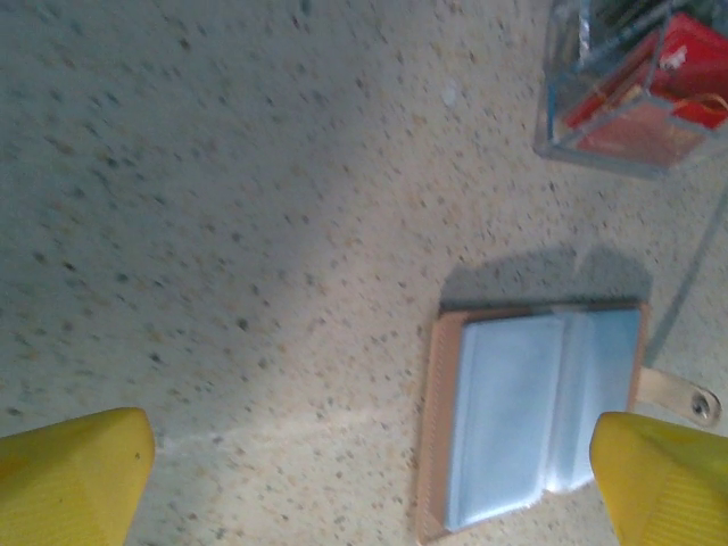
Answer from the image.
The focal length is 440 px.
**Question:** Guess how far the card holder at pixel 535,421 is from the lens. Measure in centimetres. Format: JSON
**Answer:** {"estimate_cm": 21.1}

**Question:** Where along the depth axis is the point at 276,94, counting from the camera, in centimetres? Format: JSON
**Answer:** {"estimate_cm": 14.2}

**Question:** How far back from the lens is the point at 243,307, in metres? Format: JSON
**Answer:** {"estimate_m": 0.146}

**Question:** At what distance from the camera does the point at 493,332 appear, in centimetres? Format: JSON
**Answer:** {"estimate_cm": 18.9}

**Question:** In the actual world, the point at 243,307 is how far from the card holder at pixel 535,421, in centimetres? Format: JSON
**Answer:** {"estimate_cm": 15.0}

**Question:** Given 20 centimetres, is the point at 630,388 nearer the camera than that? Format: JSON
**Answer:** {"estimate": false}

